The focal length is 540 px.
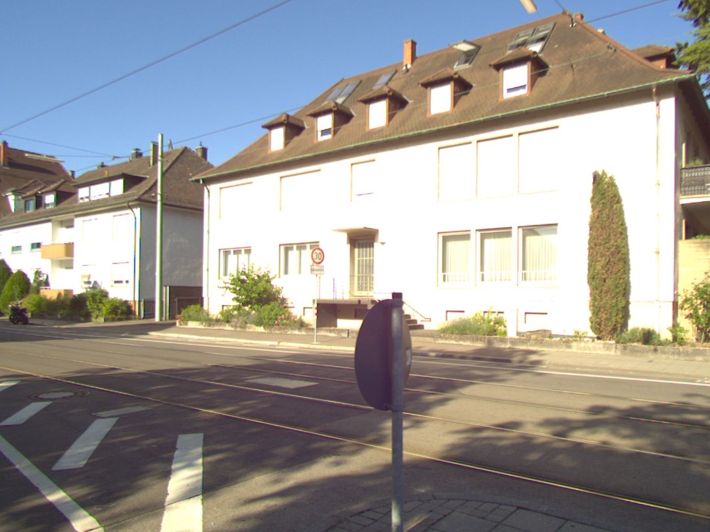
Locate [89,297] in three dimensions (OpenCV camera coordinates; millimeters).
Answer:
(-15561, 1823, 32424)

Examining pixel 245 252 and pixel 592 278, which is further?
pixel 245 252

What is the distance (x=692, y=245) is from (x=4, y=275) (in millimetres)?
45127

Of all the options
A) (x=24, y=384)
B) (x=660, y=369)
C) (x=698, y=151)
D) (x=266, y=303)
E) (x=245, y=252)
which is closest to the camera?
(x=24, y=384)

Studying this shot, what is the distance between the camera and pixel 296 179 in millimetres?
25149

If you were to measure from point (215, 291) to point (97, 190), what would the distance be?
16022 millimetres

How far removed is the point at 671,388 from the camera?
30.1 feet

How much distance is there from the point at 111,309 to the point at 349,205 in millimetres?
17653

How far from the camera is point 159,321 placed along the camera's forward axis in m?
29.9

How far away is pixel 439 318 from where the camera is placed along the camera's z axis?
65.5 ft

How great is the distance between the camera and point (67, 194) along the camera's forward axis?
141ft

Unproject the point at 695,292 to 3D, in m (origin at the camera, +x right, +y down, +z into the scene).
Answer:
(9.72, 0.74, 15.23)

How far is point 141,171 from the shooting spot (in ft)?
132

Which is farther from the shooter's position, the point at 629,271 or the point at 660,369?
the point at 629,271

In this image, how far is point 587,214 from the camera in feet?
55.2

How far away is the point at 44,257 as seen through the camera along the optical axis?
40.8 metres

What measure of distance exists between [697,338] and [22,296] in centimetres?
4190

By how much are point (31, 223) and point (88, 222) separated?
8.97 metres

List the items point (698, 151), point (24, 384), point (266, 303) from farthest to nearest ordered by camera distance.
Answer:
1. point (266, 303)
2. point (698, 151)
3. point (24, 384)

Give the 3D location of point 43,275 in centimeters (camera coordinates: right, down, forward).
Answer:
(-2285, 68, 4078)

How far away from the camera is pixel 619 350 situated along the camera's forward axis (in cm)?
1421

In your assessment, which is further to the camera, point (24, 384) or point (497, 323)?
point (497, 323)

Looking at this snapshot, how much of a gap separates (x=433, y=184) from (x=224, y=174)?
40.9 ft
